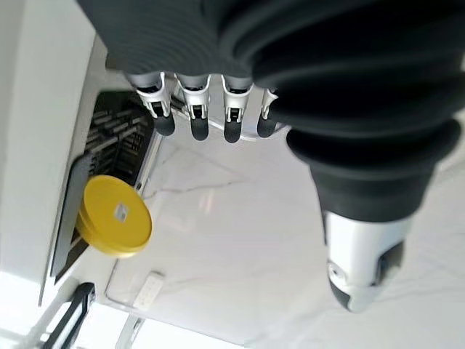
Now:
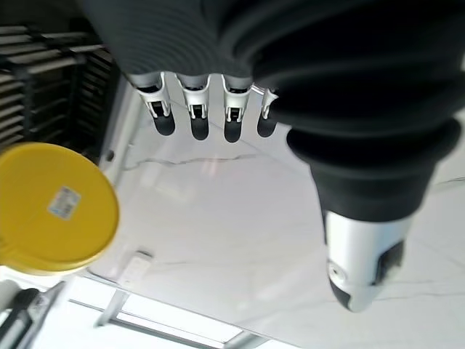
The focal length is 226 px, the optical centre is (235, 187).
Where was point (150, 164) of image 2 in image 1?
[161, 194]
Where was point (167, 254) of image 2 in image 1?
[177, 276]
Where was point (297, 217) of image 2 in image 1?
[288, 231]
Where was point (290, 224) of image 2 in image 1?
[283, 237]
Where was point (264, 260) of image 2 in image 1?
[264, 274]
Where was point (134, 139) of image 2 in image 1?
[151, 174]
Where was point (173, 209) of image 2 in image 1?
[182, 231]
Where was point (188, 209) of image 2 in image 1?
[195, 231]
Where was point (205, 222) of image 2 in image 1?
[210, 242]
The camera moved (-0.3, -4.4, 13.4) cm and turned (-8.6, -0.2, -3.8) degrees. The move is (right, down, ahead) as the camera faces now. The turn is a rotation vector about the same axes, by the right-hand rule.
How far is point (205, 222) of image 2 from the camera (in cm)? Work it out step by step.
Match in image 1: (210, 242)
Lens distortion: small
Corrected for the turn = (210, 242) rotated by (8.6, 0.2, 3.8) degrees = (209, 205)
Parallax in y = 205 - 222 = -17 px
Pixels from centre = 205 - 187 = 18 px
Depth = (focal length * move down - pixels from centre * move ahead) / parallax = (226 * (-4.4) - 18 * 13.4) / (-17) = (-994.4 - 241.2) / (-17) = -1235.6 / (-17) = 72.7 cm
